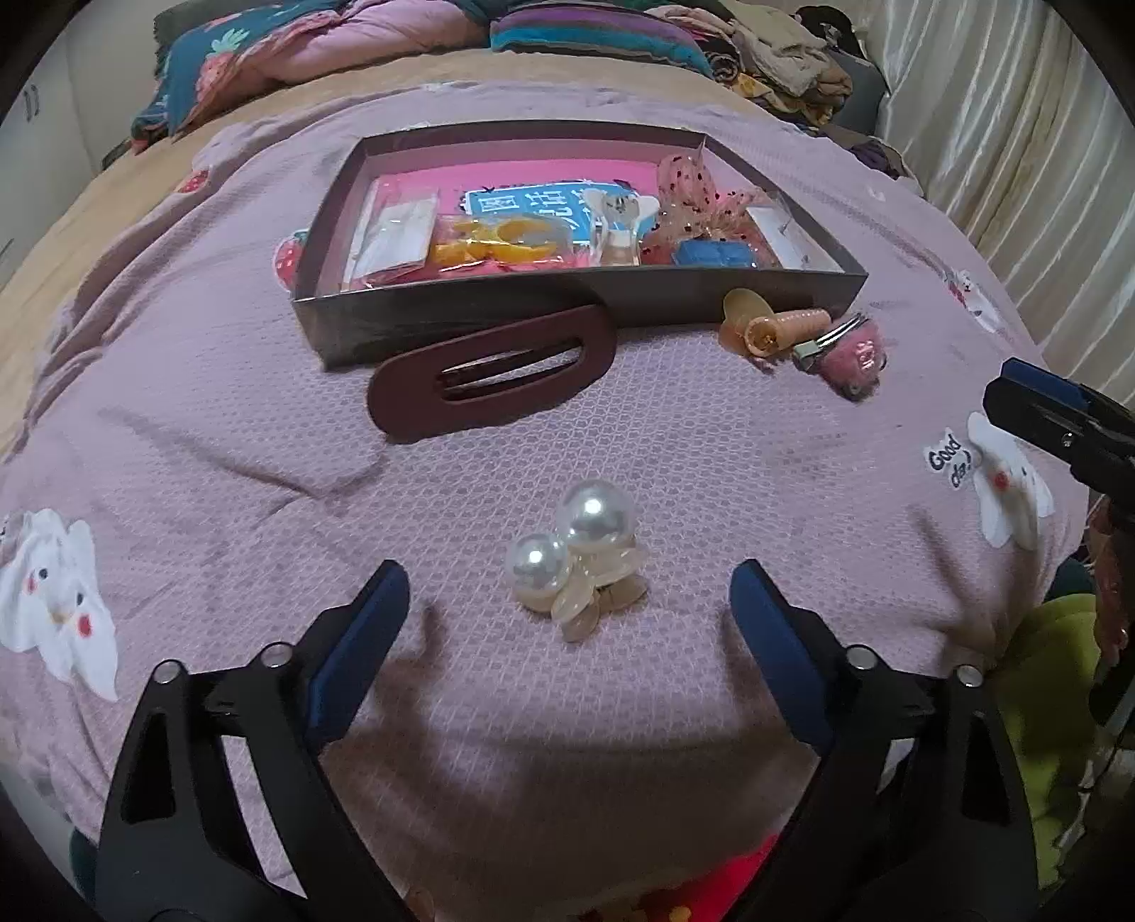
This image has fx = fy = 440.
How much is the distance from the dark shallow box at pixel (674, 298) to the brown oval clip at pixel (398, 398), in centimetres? About 12.6 cm.
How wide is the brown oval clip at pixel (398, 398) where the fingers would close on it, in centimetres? About 3.7 cm.
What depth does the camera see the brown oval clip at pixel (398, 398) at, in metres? About 0.147 m.
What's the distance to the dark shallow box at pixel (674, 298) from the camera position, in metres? About 0.186 m.
